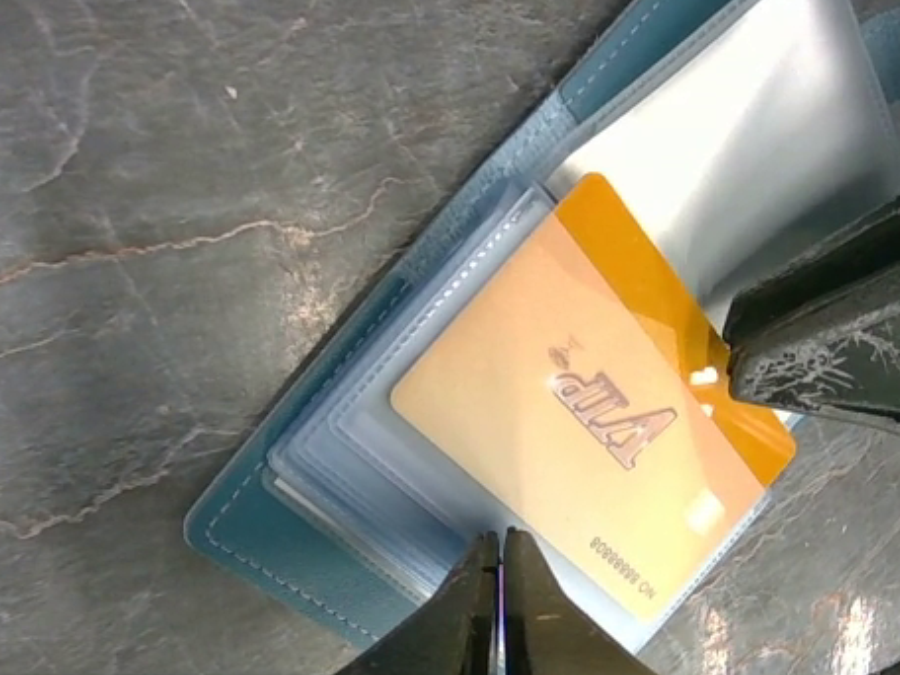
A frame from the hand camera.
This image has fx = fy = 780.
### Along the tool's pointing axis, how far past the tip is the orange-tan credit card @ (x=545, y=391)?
1.9 centimeters

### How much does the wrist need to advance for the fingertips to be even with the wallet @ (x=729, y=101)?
5.9 centimeters

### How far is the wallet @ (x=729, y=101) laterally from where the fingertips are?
right: 4.3 centimeters

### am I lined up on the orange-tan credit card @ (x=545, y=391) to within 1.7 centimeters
no

